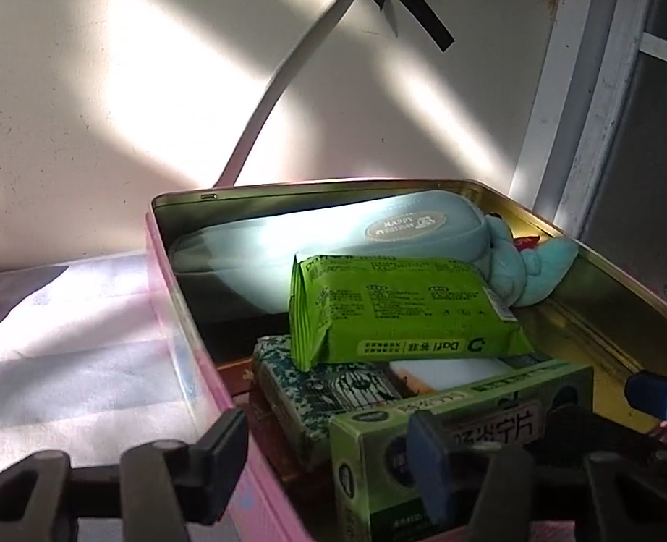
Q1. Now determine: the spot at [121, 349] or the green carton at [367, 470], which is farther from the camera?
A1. The spot at [121, 349].

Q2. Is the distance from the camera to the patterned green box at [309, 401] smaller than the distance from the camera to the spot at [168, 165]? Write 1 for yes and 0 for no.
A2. 1

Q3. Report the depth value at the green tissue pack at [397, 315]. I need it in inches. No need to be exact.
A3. Roughly 10 inches.

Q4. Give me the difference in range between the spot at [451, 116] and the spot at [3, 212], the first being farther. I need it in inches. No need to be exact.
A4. Roughly 7 inches.

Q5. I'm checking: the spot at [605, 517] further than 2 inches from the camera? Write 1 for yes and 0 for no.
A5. 1

